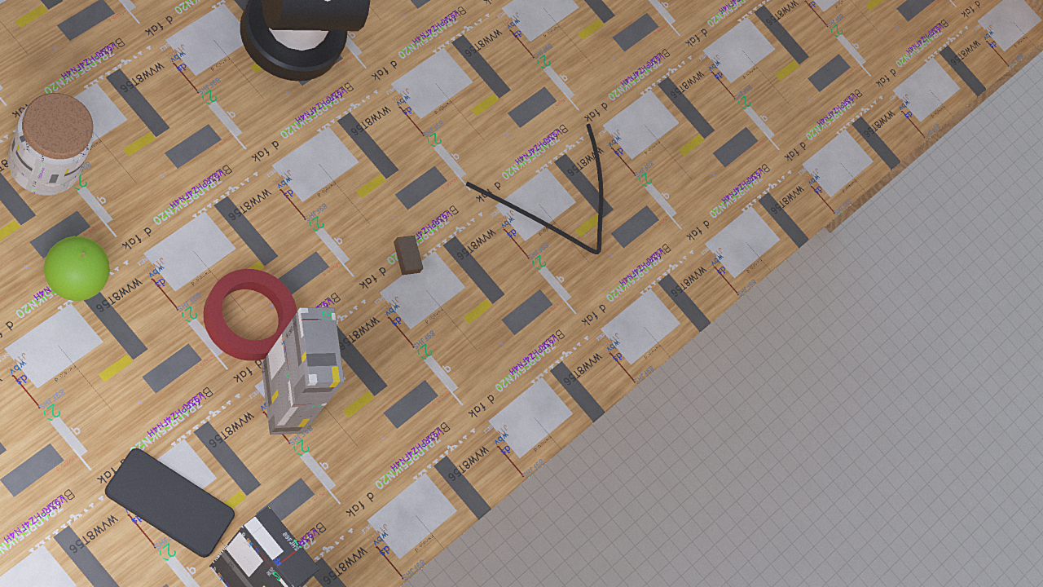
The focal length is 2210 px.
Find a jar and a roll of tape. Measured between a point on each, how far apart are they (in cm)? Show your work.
Jar: at (50, 143), depth ≈ 257.0 cm
Roll of tape: at (257, 284), depth ≈ 269.8 cm
Offset across the image ≈ 27.8 cm
Depth offset = 269.8 - 257.0 = 12.8 cm
Straight-line distance = sqrt(offset across the image^2 + depth offset^2) = sqrt(27.8^2 + 12.8^2) = 30.6 cm
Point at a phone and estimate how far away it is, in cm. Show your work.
Location: (169, 502)
Edges: (118, 469), (221, 536)
Apparent size = sqrt((221 - 118)^2 + (536 - 469)^2) = 123 px
Real size ≈ 14.3 cm
Distance = focal length * real size / apparent size = 2210 * 14.3 / 123 = 256.9 cm
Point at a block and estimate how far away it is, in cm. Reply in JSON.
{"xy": [408, 255], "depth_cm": 278.7}
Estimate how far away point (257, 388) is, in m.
2.667
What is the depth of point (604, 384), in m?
2.834
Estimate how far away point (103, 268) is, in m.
2.592
